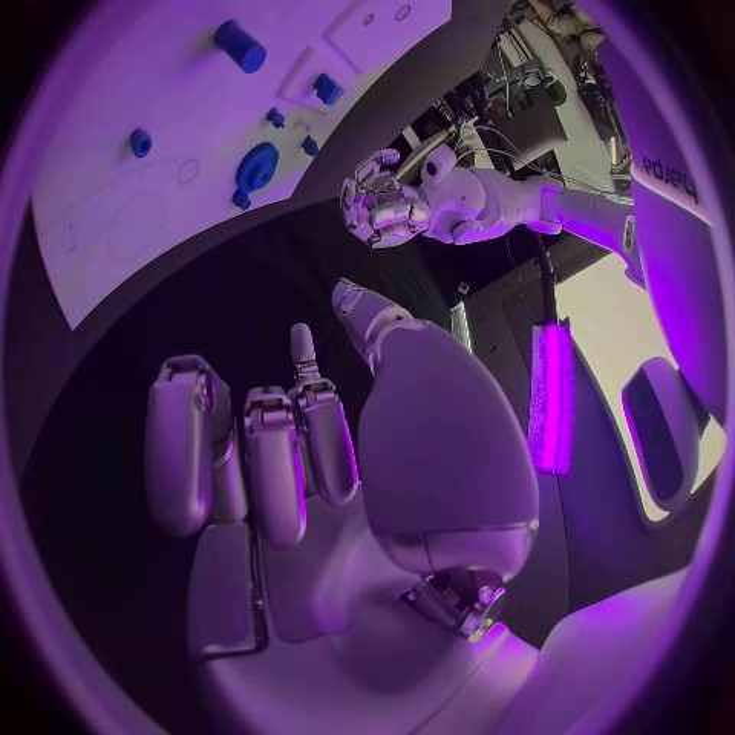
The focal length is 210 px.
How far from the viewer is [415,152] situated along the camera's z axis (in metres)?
1.209

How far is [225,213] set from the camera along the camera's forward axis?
224 mm

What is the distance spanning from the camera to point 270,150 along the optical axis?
182 mm

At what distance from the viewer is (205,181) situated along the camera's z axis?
5.83 inches

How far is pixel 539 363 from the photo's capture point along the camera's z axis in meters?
0.485

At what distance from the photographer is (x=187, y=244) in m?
0.211

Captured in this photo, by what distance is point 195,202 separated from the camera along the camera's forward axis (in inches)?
6.17

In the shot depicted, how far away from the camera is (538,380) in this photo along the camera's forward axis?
0.474 meters
